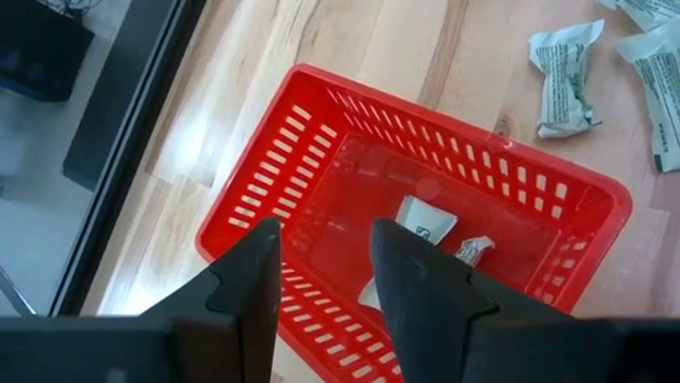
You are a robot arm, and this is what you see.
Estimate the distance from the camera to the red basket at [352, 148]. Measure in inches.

9.3

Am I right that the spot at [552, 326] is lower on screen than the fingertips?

yes

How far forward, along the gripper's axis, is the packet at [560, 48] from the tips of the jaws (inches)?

3.8

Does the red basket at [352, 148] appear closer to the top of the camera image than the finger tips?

yes

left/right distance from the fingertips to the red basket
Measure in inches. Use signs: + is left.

-1.0

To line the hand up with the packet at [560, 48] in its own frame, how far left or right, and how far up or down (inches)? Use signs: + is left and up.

[-4.6, 1.7]

